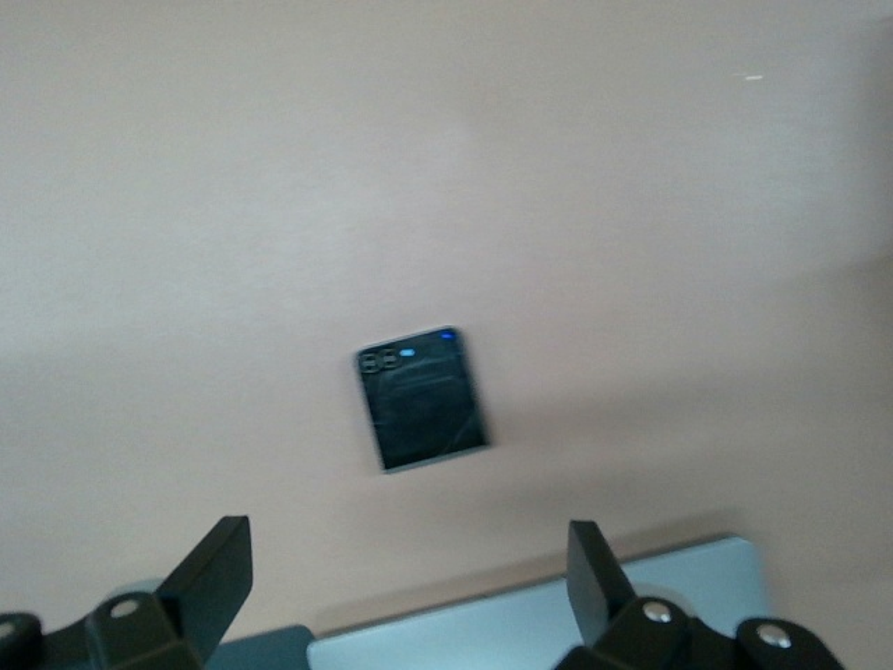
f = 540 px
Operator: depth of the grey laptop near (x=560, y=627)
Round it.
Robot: About 35 cm
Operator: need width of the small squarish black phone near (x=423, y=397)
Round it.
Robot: About 7 cm
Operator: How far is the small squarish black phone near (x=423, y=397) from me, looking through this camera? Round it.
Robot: About 36 cm
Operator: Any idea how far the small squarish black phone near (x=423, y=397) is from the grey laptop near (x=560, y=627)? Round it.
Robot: About 18 cm
